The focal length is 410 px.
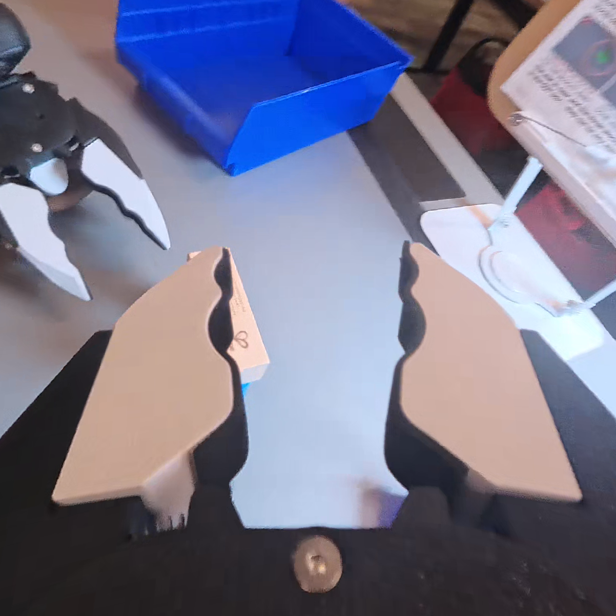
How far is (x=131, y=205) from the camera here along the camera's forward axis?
12.18 inches

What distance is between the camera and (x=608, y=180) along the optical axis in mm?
338

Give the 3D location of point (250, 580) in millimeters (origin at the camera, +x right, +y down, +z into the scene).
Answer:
(-6, 31, 51)

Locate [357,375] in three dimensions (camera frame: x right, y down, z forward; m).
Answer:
(0.046, 0.058, 0.375)

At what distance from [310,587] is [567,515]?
0.121 feet

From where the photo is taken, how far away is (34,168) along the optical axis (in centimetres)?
29.3

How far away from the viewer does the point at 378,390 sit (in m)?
0.373

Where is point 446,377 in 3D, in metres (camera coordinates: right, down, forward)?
(0.027, 0.013, 0.080)

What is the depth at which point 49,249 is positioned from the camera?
11.16 inches

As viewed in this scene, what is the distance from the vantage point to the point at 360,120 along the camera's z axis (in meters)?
0.566

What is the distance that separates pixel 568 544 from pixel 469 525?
15mm

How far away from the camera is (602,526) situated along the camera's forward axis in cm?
5.8

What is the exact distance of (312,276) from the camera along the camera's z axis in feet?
1.365

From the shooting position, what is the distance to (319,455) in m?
0.330
